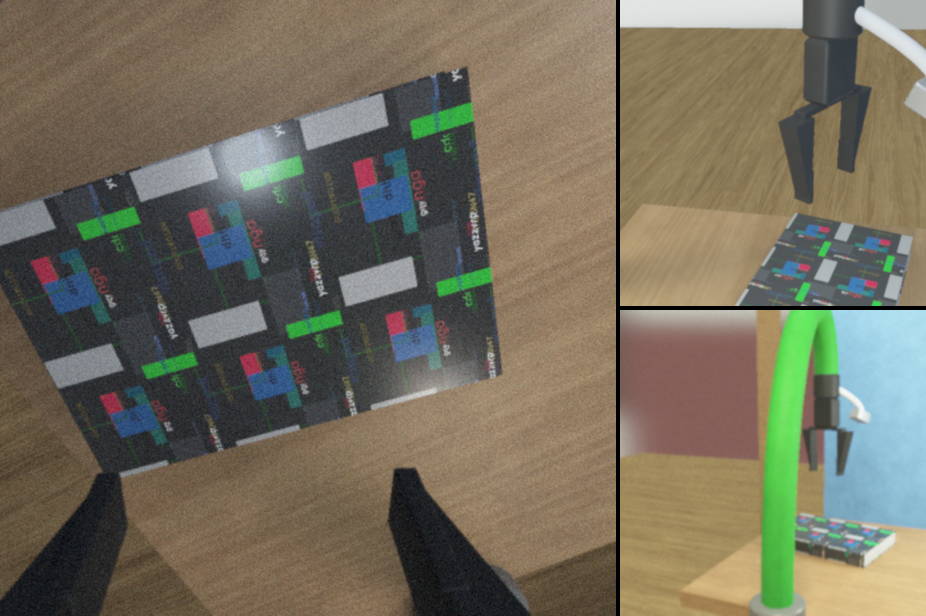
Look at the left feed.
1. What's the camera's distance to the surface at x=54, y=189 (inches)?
9.7 in.
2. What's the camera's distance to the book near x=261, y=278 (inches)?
9.9 in.
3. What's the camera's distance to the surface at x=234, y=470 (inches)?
13.1 in.
